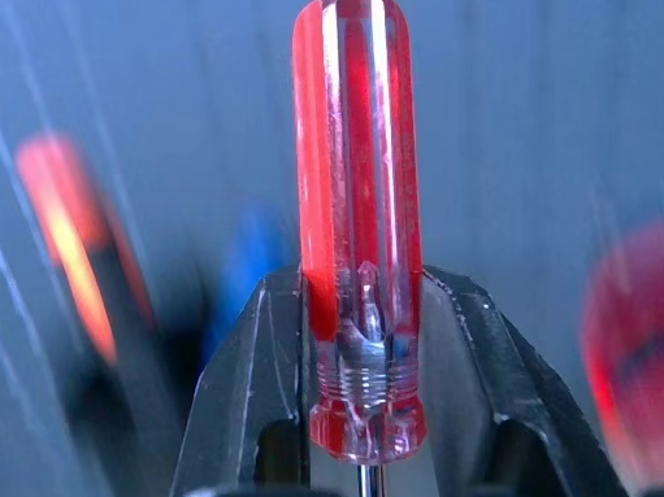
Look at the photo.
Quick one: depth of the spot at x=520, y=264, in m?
0.205
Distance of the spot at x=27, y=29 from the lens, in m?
0.204
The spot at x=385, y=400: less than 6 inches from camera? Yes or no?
Yes
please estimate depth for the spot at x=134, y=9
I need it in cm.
19.3
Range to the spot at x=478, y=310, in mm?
82
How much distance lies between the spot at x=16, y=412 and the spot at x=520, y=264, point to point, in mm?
289
